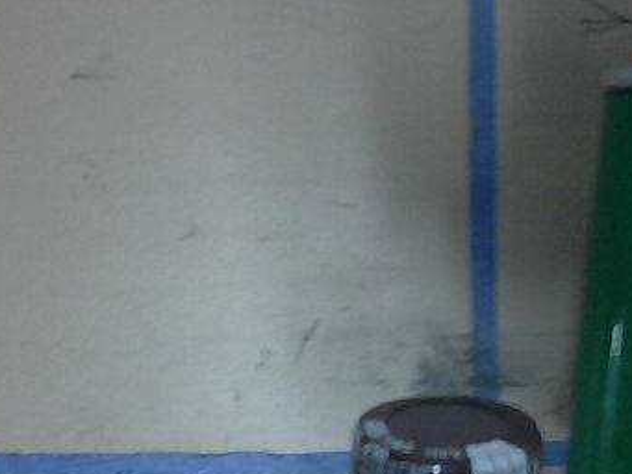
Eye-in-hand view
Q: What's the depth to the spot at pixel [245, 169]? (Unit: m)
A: about 0.333 m
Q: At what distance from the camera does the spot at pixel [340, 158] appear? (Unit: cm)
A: about 32.7 cm
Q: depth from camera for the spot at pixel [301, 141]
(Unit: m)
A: about 0.328 m
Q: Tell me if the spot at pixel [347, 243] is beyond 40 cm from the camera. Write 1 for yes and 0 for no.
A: 0
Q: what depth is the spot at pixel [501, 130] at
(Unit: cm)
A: about 31.7 cm
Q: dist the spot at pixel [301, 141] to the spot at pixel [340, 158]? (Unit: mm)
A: about 16 mm
